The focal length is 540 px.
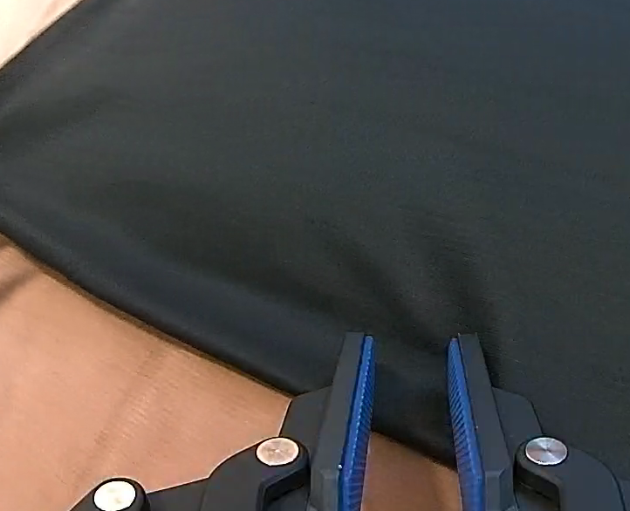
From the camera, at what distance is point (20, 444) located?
159mm

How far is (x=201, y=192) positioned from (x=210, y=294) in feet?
0.105

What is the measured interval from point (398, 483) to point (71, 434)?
0.100 meters

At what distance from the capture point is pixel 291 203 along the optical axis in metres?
0.153

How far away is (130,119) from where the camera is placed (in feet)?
0.624

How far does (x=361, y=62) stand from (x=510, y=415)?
0.120 meters

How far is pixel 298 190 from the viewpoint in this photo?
15.4cm

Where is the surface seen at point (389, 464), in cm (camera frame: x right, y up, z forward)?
(1.6, -5.0, 12.5)

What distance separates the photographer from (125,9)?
22.8 cm

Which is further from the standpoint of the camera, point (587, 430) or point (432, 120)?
point (432, 120)

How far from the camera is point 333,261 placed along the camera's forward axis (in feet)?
0.470

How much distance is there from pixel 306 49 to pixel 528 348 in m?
0.119

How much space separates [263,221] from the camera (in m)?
0.154

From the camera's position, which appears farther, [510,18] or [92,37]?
[92,37]

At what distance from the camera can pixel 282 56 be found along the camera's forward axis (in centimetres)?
17.9

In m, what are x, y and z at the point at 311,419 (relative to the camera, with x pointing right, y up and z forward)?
(-0.001, -0.029, 0.097)
